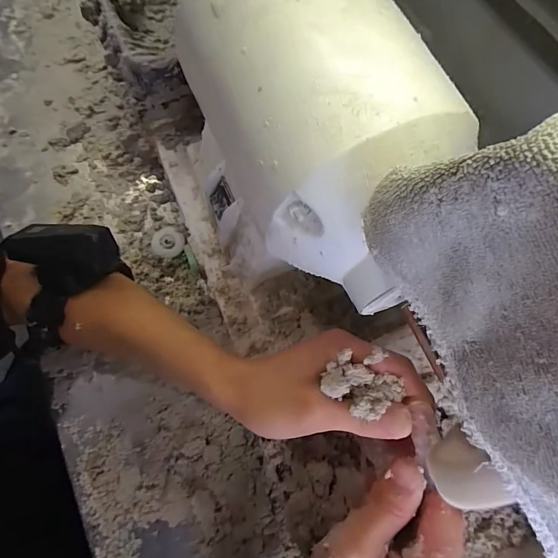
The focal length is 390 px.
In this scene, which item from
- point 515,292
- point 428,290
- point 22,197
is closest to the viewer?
point 515,292

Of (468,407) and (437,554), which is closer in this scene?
(468,407)

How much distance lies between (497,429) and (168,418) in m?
0.291

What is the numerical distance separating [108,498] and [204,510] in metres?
0.085

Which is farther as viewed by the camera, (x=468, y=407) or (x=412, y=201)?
(x=468, y=407)

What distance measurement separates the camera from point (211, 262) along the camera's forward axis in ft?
1.128

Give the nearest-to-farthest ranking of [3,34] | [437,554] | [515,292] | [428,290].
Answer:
1. [515,292]
2. [428,290]
3. [437,554]
4. [3,34]

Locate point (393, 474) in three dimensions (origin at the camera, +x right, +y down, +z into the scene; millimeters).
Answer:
(60, 103, 205)

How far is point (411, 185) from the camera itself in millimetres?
118

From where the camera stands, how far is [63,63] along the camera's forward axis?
0.476 m

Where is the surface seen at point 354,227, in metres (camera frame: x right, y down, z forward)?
(0.035, -0.023, 0.179)

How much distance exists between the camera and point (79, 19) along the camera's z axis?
49.3 centimetres

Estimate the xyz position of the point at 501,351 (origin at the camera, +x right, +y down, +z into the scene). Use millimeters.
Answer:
(69, 22, 120)

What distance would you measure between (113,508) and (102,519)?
0.011 metres

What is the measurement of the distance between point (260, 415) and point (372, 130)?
0.523 ft

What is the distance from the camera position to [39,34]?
49.1 centimetres

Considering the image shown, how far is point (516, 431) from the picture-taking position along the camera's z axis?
121 millimetres

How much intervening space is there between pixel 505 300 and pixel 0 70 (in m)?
0.602

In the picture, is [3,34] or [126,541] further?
[3,34]

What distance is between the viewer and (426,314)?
145mm

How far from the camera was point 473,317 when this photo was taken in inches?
5.01

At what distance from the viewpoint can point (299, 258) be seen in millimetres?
208

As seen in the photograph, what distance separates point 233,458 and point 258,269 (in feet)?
0.564
